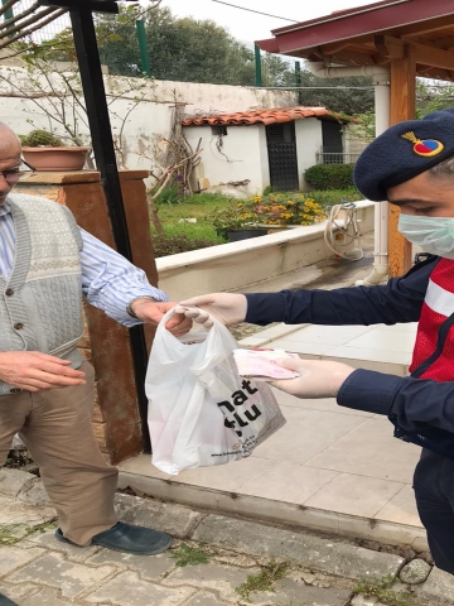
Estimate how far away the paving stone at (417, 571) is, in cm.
220.1
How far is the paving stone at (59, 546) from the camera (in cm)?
252.0
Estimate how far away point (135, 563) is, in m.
2.41
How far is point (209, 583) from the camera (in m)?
2.29
